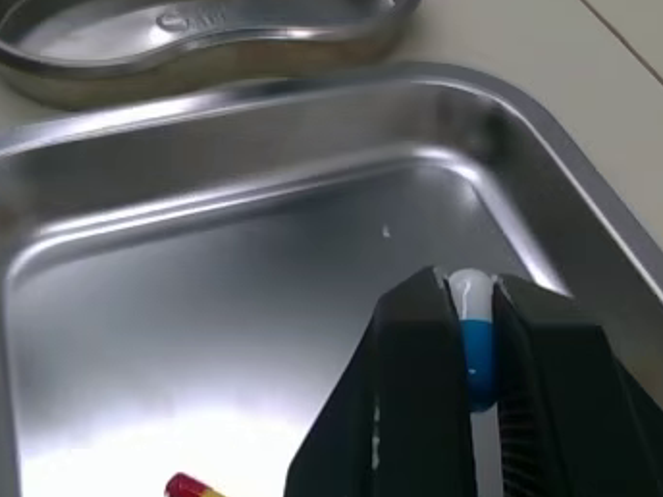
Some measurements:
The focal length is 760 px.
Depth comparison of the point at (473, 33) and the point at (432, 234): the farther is the point at (473, 33).
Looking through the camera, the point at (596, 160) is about twenty-seven centimetres away.
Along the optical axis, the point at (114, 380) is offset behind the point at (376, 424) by fifteen centimetres.
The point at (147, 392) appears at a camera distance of twenty-one centimetres.
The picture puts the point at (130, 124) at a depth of twenty-five centimetres.
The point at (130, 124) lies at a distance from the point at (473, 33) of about fifteen centimetres.
